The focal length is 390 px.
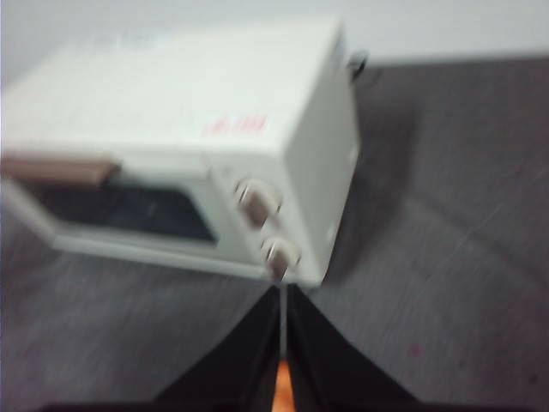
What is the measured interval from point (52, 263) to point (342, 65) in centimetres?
44.9

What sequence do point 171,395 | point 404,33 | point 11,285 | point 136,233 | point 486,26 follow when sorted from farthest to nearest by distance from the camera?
point 404,33, point 486,26, point 11,285, point 136,233, point 171,395

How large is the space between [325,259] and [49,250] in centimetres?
40.2

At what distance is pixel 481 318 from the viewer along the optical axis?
1.159ft

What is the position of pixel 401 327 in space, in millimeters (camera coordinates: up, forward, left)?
(-115, 363, -112)

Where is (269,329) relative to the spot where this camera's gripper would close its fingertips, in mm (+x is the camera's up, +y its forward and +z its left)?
(0, -31, 4)

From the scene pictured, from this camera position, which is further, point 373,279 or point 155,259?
point 155,259

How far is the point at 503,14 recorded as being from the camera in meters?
0.586

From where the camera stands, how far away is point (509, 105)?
0.542 metres

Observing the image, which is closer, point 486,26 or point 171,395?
point 171,395

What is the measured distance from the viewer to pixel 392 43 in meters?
0.670

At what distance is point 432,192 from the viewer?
46.6cm

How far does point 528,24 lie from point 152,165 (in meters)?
0.604

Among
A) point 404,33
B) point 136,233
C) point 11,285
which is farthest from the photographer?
point 404,33

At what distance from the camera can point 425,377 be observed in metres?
0.329

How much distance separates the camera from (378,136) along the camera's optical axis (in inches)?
21.94

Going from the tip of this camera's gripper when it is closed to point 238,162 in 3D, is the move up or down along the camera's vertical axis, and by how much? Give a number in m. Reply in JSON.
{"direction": "up", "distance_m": 0.059}

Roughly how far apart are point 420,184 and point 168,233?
30.4cm

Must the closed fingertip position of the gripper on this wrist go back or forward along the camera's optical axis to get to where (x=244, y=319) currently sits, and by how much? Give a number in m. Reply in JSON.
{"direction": "back", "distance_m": 0.026}

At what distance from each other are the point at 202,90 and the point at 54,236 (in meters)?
0.310

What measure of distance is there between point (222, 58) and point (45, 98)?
0.613ft

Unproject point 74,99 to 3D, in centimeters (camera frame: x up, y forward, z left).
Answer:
(10.0, 37.2, 19.8)

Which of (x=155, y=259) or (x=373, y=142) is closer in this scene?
(x=155, y=259)

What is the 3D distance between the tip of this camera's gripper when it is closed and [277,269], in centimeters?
21.9

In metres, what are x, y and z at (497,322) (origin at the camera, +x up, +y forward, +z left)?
(-0.105, 0.348, -0.193)

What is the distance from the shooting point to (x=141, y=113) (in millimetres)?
324

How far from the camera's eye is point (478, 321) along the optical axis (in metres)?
0.351
